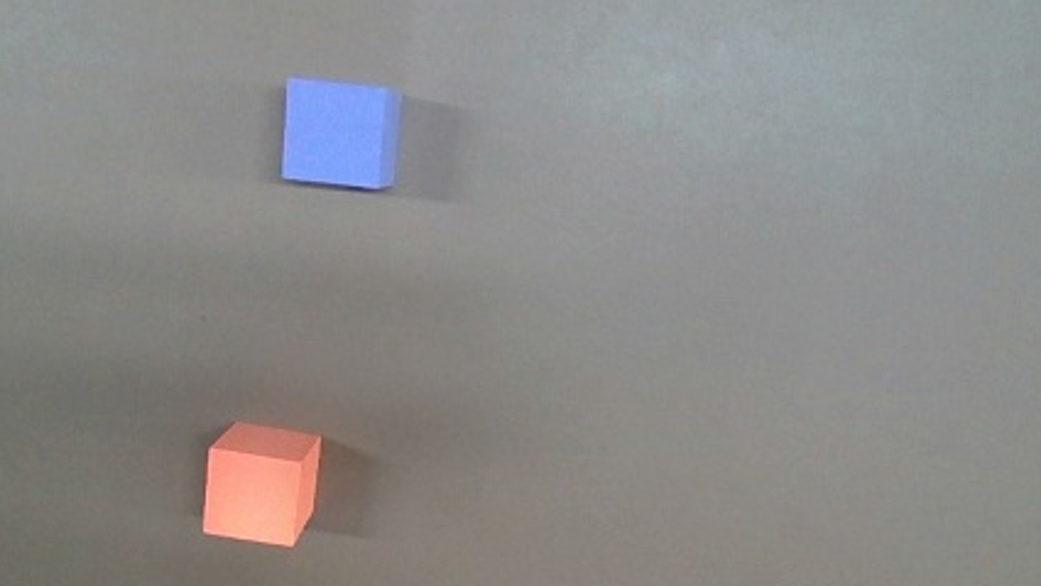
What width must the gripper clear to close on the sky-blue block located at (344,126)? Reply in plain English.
A grasp on the sky-blue block located at (344,126) requires a jaw opening of about 67 millimeters.

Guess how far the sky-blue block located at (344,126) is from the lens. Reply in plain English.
From the lens, the sky-blue block located at (344,126) is about 563 millimeters away.

